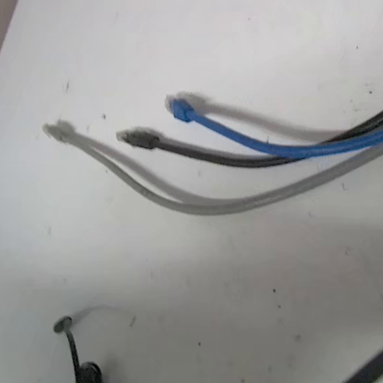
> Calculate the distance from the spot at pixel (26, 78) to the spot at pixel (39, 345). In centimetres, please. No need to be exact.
roughly 33 centimetres
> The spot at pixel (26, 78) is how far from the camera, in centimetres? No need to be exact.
roughly 61 centimetres
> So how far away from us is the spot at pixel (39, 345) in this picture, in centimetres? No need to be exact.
roughly 41 centimetres
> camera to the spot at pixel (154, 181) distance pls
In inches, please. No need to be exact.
roughly 14 inches
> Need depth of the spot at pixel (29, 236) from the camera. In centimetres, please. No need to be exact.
roughly 48 centimetres
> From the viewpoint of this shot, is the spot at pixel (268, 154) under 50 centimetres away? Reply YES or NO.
YES
